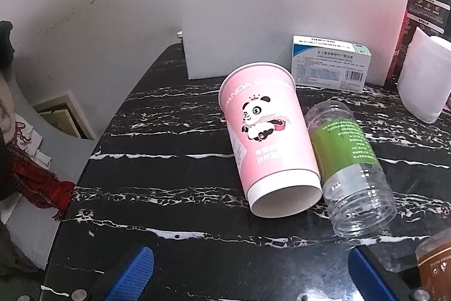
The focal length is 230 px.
- Grasp planning: width of the pink panda cup in centimetres? Answer in a sentence.
- The width across the pink panda cup works out to 6.6 cm.
- farther from camera: the brown label at pixel (441, 269) or the green label at pixel (339, 142)? Answer in a sentence.
- Out of the brown label at pixel (441, 269) and the green label at pixel (339, 142), the one further from the camera is the green label.
- I'd like to know which is nearer the camera: the white cylindrical container at pixel (432, 63) or the pink panda cup. Answer in a sentence.
- From the camera's viewpoint, the closer of the white cylindrical container at pixel (432, 63) and the pink panda cup is the pink panda cup.
- Give me the direct distance from the brown label at pixel (441, 269) to the white cylindrical container at pixel (432, 63). Give it in centimetres. Answer in a sentence.
- The Euclidean distance from the brown label at pixel (441, 269) to the white cylindrical container at pixel (432, 63) measures 28.2 cm.
